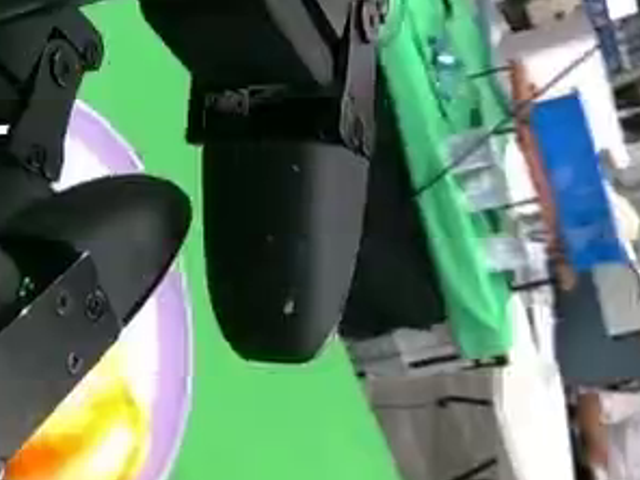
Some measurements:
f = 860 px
<question>What's the length of the vector from the plate at (x=167, y=366) to the spot at pixel (x=143, y=141)?</question>
<answer>5.4 in.</answer>
<question>How far is the spot at pixel (x=552, y=249) away from the spot at pixel (x=396, y=83)?</question>
<answer>12.1 in.</answer>
<question>What's the spatial distance between the spot at pixel (x=459, y=316) and the spot at pixel (x=517, y=152)?</question>
<answer>8.6 in.</answer>
<question>Which is the far one, the spot at pixel (x=530, y=63) or the plate at (x=167, y=366)?</question>
<answer>The spot at pixel (x=530, y=63).</answer>
<question>Guess how far the spot at pixel (x=396, y=83) is from the lens.</question>
<answer>37.5 in.</answer>
<question>Estimate depth: the spot at pixel (x=552, y=249).</question>
<answer>42.8 in.</answer>
<question>How far is the spot at pixel (x=517, y=152) from me, looking through this camera?</question>
<answer>42.1 in.</answer>
<question>How far away from the viewer does the spot at pixel (x=459, y=316) sit?</question>
<answer>43.0 in.</answer>
